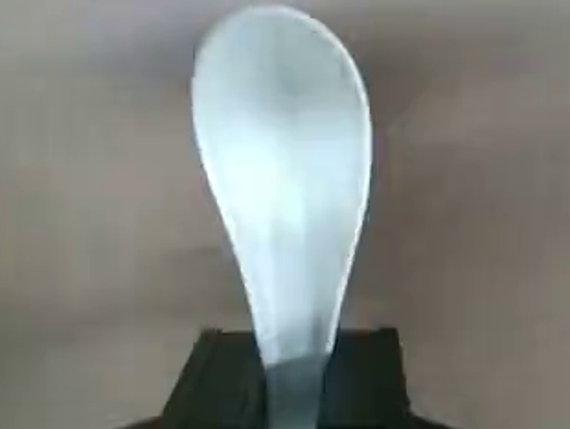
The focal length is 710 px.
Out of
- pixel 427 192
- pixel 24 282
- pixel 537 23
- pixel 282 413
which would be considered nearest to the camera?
pixel 282 413

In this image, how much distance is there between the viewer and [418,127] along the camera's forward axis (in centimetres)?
23.8

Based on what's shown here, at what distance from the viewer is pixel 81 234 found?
0.848 ft

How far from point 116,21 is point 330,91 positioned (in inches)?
4.60

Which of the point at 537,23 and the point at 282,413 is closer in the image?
the point at 282,413

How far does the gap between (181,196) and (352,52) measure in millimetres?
77

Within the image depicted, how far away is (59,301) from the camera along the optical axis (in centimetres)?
26.8

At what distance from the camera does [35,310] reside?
27.0 centimetres

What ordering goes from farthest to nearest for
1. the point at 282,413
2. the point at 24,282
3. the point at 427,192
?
the point at 24,282 > the point at 427,192 > the point at 282,413

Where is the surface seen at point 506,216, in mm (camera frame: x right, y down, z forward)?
(78, 1, 246)

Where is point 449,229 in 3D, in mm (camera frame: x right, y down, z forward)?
(58, 5, 249)

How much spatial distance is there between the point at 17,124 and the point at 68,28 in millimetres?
38

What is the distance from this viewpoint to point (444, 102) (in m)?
0.234

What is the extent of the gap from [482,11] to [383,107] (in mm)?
45

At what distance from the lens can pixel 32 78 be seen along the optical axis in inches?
9.49

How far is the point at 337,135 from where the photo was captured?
144 millimetres

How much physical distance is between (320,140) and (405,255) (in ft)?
0.389

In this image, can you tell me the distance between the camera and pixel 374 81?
233 millimetres

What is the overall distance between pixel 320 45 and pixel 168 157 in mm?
116

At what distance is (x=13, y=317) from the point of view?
0.271 m

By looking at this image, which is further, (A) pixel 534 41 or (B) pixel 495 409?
(B) pixel 495 409

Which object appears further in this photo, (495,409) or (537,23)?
(495,409)

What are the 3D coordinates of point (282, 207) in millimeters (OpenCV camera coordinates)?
(0, -2, 145)
